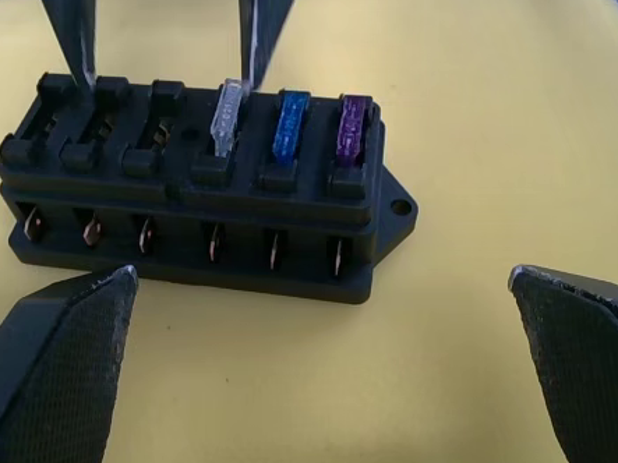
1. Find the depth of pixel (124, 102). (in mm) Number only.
128
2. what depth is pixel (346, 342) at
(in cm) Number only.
12.4
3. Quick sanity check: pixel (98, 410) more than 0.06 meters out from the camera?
Yes
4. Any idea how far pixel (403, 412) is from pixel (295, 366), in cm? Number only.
2.5
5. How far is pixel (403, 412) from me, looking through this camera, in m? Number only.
0.112
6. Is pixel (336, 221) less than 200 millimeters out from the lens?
Yes
